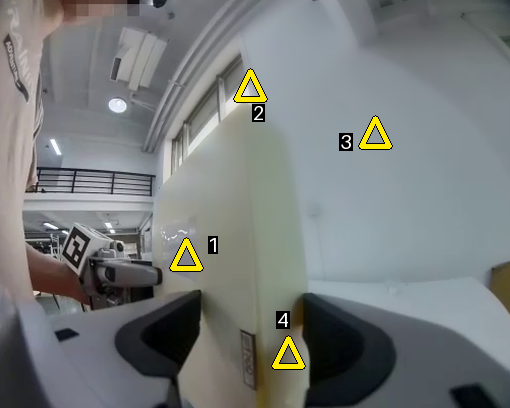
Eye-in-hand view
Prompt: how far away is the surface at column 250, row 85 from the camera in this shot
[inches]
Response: roughly 62.5in

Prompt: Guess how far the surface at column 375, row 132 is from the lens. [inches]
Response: roughly 30.9in

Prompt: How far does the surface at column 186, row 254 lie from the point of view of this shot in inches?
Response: roughly 4.7in

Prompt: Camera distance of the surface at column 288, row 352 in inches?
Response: roughly 3.1in

